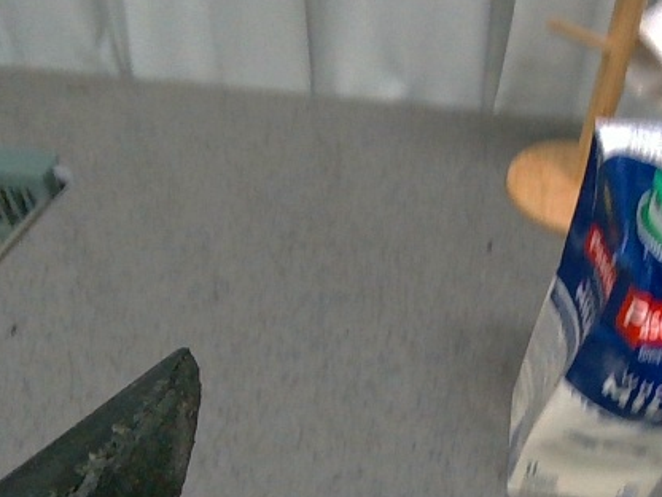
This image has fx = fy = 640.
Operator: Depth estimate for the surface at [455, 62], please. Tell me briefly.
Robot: Around 64.0 centimetres.
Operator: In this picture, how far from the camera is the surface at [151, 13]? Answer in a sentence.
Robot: The depth is 68.3 centimetres.
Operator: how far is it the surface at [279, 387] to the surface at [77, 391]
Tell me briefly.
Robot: roughly 12.5 centimetres
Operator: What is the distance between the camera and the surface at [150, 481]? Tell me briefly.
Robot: Approximately 8.7 centimetres.
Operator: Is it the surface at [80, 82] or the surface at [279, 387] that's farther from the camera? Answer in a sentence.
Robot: The farther one is the surface at [80, 82].
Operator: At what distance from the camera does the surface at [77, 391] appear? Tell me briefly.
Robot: 41.1 centimetres or so.
